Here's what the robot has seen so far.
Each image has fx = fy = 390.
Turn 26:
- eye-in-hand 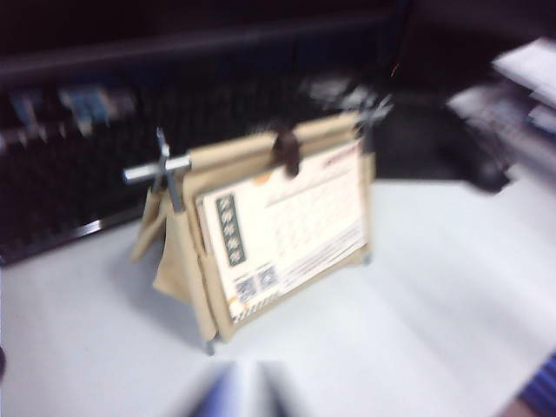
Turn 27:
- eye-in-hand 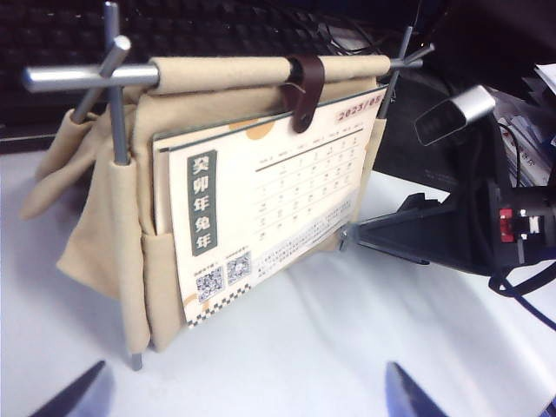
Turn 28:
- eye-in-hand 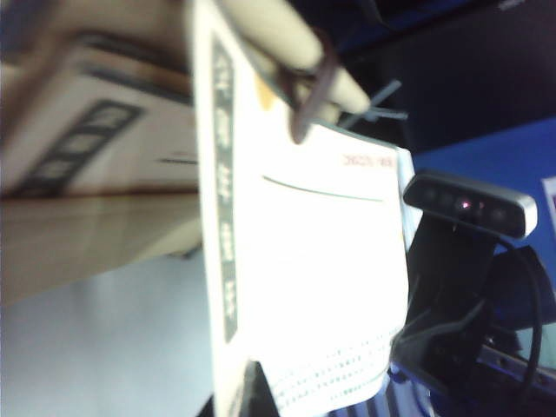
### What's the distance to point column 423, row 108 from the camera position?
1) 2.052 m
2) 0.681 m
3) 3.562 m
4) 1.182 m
2)

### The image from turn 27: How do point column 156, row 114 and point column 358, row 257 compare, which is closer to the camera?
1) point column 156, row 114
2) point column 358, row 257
1)

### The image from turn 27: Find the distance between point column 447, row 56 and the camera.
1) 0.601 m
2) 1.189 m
1)

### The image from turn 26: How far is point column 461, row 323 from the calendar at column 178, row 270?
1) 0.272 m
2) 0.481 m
1)

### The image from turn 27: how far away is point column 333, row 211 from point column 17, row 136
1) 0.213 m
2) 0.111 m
1)

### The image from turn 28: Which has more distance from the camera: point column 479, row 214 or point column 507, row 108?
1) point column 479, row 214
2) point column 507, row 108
2)

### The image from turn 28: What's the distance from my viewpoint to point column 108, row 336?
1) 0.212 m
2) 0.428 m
1)

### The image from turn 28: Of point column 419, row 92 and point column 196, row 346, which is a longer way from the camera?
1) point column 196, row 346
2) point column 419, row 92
2)

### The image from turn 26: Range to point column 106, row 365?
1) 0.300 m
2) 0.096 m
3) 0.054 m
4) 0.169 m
1)

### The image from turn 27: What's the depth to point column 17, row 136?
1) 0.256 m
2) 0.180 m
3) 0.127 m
1)

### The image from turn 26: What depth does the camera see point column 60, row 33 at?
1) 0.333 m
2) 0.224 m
1)

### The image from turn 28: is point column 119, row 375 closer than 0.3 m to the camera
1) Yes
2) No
1)

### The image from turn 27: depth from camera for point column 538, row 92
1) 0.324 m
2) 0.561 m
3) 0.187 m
2)

